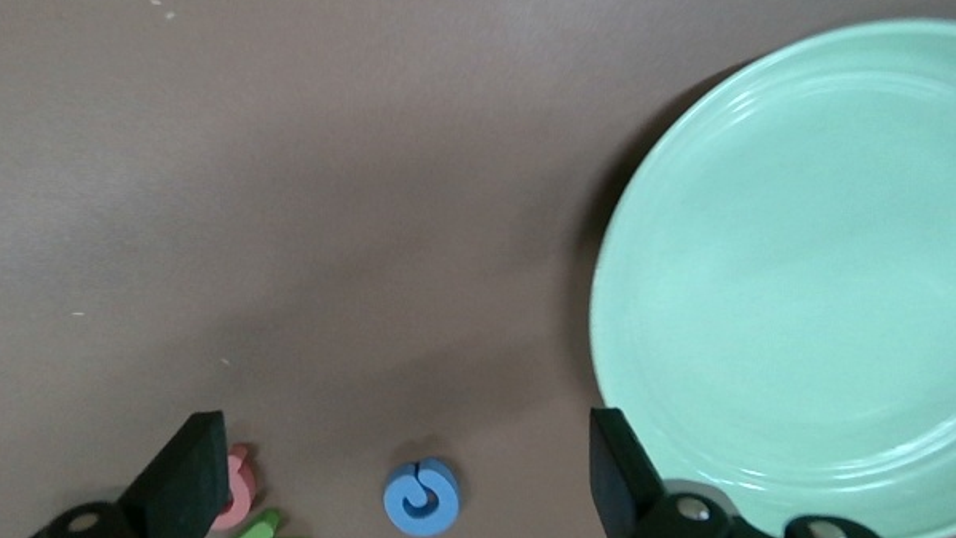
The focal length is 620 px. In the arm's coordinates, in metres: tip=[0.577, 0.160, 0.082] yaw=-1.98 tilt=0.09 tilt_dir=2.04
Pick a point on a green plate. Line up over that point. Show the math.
Green plate: at (773, 304)
Spot straight below the gripper: (431, 305)
Gap right in the image ≈ 0.135 m
Gap up in the image ≈ 0.001 m
Image right, in the arm's axes = (cos(yaw), sin(yaw)) = (cos(-1.98), sin(-1.98)) = (-0.398, -0.917)
Image up, in the arm's axes = (-sin(yaw), cos(yaw)) = (0.917, -0.398)
Move = gap right × image right + gap up × image up = 0.135 × (-0.398, -0.917) + 0.001 × (0.917, -0.398) = (-0.053, -0.124) m
New position = tip + move = (0.577, 0.160) + (-0.053, -0.124) = (0.524, 0.036) m
Distance to move = √((-0.053)² + (-0.124)²) = 0.135 m
Lined up to begin with (within 0.02 m)? 0.135 ≥ 0.02, so no
